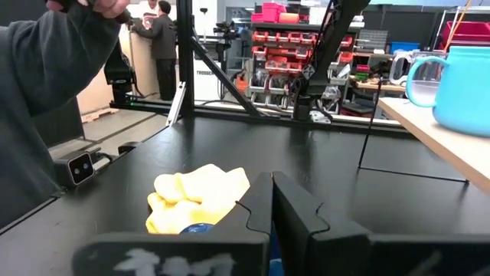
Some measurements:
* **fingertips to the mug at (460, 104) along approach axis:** 17.3 cm.
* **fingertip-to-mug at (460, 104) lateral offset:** Right 22.6 cm.
